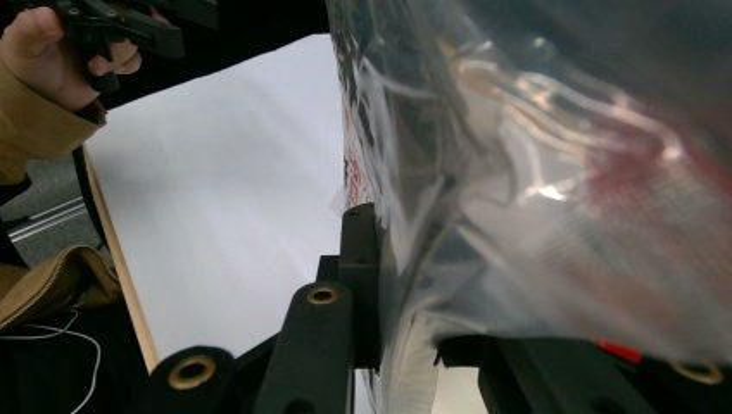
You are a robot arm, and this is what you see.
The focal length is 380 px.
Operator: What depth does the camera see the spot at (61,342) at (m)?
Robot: About 0.37 metres.
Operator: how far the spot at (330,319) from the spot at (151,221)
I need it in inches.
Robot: approx 17 inches
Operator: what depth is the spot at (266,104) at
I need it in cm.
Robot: Depth: 55 centimetres.
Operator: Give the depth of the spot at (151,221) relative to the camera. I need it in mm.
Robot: That's 423 millimetres.
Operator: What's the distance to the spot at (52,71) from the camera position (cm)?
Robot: 33 centimetres or so.
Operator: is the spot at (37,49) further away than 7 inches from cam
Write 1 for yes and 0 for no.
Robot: 1
